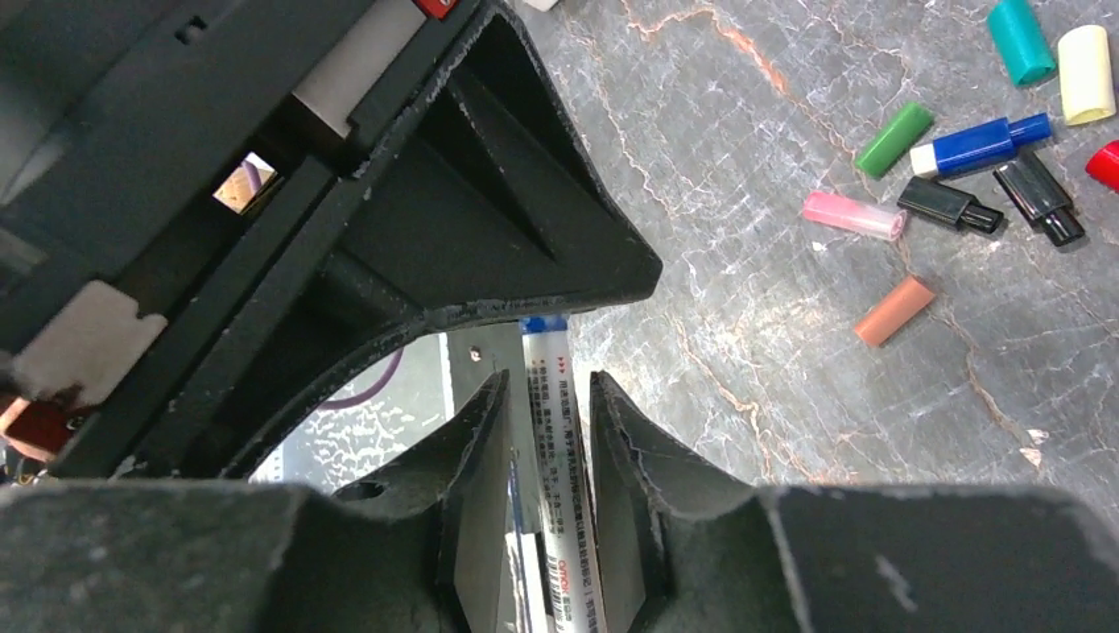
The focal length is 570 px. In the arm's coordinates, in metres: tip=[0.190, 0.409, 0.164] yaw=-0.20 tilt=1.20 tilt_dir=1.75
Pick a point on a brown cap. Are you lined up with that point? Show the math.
Brown cap: pixel (907, 300)
Spot straight below the gripper: (784, 394)
Gap right in the picture ≈ 0.055 m
Gap up in the picture ≈ 0.036 m
Picture right, in the arm's axes = (cos(yaw), sin(yaw)) = (cos(-0.20), sin(-0.20)) = (0.980, -0.199)
Picture up, in the arm's axes = (-sin(yaw), cos(yaw)) = (0.199, 0.980)
Move = gap right × picture right + gap up × picture up = 0.055 × (0.980, -0.199) + 0.036 × (0.199, 0.980) = (0.061, 0.024) m
Target = tip + move = (0.190, 0.409) + (0.061, 0.024) = (0.251, 0.433) m
Distance to move = √(0.061² + 0.024²) = 0.066 m
Lined up (within 0.02 m)? 0.066 ≥ 0.02, so no
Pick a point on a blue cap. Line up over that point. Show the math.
Blue cap: pixel (1031, 131)
Spot straight below the gripper: (784, 394)
Gap right in the picture ≈ 0.098 m
Gap up in the picture ≈ 0.090 m
Picture right, in the arm's axes = (cos(yaw), sin(yaw)) = (cos(-0.20), sin(-0.20)) = (0.980, -0.199)
Picture up, in the arm's axes = (-sin(yaw), cos(yaw)) = (0.199, 0.980)
Move = gap right × picture right + gap up × picture up = 0.098 × (0.980, -0.199) + 0.090 × (0.199, 0.980) = (0.114, 0.069) m
Target = tip + move = (0.190, 0.409) + (0.114, 0.069) = (0.304, 0.478) m
Distance to move = √(0.114² + 0.069²) = 0.133 m
Lined up to begin with (within 0.02 m)? 0.133 ≥ 0.02, so no
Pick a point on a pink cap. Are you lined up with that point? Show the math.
Pink cap: pixel (833, 210)
Spot straight below the gripper: (784, 394)
Gap right in the picture ≈ 0.031 m
Gap up in the picture ≈ 0.078 m
Picture right, in the arm's axes = (cos(yaw), sin(yaw)) = (cos(-0.20), sin(-0.20)) = (0.980, -0.199)
Picture up, in the arm's axes = (-sin(yaw), cos(yaw)) = (0.199, 0.980)
Move = gap right × picture right + gap up × picture up = 0.031 × (0.980, -0.199) + 0.078 × (0.199, 0.980) = (0.046, 0.070) m
Target = tip + move = (0.190, 0.409) + (0.046, 0.070) = (0.236, 0.479) m
Distance to move = √(0.046² + 0.070²) = 0.084 m
Lined up (within 0.02 m)? 0.084 ≥ 0.02, so no
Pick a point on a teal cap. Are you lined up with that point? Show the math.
Teal cap: pixel (1023, 45)
Spot straight below the gripper: (784, 394)
Gap right in the picture ≈ 0.100 m
Gap up in the picture ≈ 0.122 m
Picture right, in the arm's axes = (cos(yaw), sin(yaw)) = (cos(-0.20), sin(-0.20)) = (0.980, -0.199)
Picture up, in the arm's axes = (-sin(yaw), cos(yaw)) = (0.199, 0.980)
Move = gap right × picture right + gap up × picture up = 0.100 × (0.980, -0.199) + 0.122 × (0.199, 0.980) = (0.122, 0.100) m
Target = tip + move = (0.190, 0.409) + (0.122, 0.100) = (0.312, 0.509) m
Distance to move = √(0.122² + 0.100²) = 0.158 m
Lined up (within 0.02 m)? 0.158 ≥ 0.02, so no
